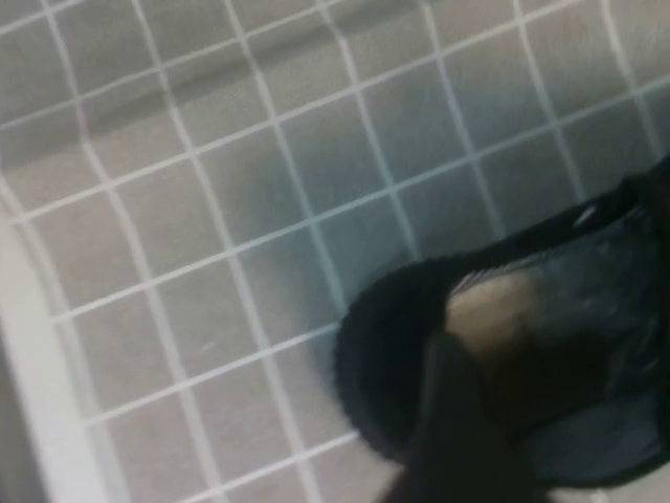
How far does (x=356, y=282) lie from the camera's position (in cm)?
28.4

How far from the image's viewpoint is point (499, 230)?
28.5 cm

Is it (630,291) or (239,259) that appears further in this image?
(239,259)

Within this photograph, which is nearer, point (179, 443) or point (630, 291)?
point (630, 291)

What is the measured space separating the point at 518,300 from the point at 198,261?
141mm

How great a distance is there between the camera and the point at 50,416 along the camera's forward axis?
0.280m

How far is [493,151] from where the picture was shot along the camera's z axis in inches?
11.27

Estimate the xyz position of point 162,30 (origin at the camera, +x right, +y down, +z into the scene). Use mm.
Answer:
(-75, -104, 291)

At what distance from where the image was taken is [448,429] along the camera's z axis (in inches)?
3.18

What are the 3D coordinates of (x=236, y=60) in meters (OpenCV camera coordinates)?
(-0.041, -0.091, 0.290)

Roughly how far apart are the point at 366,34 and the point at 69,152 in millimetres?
145

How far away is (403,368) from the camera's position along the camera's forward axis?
25.8cm

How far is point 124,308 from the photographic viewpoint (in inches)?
11.14

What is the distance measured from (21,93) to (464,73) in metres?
0.201

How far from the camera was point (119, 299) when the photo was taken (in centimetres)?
28.3

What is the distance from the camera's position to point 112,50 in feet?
0.953

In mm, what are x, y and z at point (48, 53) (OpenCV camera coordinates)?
(-127, -93, 290)

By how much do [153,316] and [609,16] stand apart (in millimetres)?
246

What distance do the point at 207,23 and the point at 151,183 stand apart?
0.078 meters

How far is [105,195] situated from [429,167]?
0.147m

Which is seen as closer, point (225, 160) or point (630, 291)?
point (630, 291)
